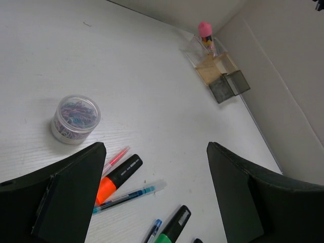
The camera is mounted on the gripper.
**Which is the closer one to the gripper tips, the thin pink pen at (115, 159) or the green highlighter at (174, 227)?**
The thin pink pen.

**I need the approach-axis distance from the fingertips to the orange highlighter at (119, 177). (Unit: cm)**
About 4.6 cm.

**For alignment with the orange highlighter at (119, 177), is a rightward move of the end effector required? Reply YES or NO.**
NO.

